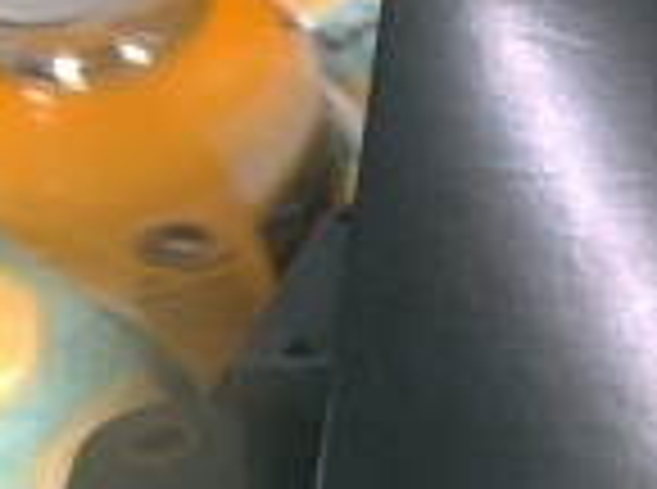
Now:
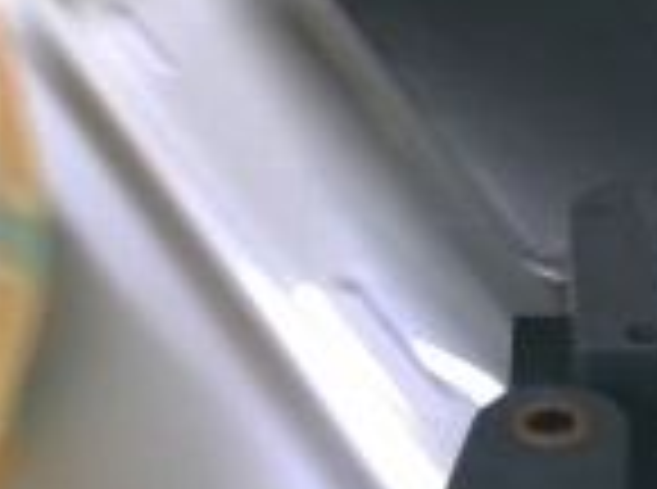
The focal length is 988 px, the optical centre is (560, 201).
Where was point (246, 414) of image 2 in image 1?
out of view
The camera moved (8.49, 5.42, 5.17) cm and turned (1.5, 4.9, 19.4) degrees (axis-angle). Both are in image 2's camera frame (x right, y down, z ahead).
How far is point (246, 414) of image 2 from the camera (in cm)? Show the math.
Match in image 1: out of view, so can't triangulate
Depth ~ 17.9 cm
